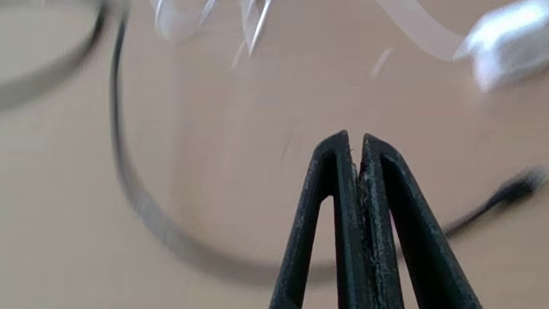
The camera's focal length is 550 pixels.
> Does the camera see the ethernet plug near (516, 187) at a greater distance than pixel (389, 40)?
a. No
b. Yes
a
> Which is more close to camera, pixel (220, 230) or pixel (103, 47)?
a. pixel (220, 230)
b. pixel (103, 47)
a
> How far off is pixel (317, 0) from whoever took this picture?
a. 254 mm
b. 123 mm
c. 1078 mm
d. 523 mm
d
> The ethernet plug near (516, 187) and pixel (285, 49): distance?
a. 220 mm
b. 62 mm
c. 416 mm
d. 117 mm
a
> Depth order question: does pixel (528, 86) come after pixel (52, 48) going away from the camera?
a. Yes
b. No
b
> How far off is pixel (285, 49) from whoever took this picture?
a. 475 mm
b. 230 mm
a
